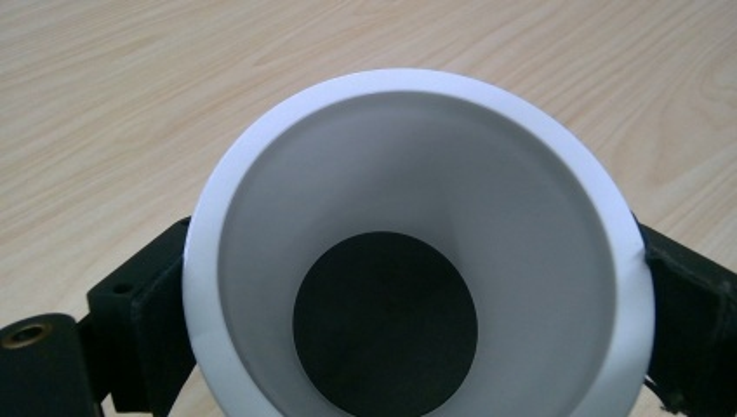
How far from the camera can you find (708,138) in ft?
0.652

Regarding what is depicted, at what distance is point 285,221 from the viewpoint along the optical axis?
99 mm

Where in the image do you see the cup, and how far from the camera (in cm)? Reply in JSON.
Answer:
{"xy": [418, 252], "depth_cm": 14.1}

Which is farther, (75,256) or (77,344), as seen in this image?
(75,256)

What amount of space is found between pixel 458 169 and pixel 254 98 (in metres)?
0.148

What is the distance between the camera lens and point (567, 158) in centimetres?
7.9

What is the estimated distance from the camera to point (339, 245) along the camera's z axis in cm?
14.2

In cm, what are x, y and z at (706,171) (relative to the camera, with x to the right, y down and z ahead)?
(17.1, -1.9, 18.9)

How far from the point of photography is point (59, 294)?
15.8 cm

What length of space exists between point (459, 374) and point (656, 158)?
159mm

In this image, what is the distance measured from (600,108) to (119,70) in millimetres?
273

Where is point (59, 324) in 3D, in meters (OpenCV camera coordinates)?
(-0.048, 0.018, 0.058)

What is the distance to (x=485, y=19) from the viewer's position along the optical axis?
23.7 cm

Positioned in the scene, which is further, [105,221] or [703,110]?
[703,110]

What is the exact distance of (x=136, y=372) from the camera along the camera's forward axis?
0.060 meters

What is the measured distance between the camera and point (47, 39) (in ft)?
0.746

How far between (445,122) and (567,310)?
5.0 centimetres

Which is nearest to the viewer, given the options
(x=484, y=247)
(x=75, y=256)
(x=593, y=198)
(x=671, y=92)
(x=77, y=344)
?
(x=77, y=344)
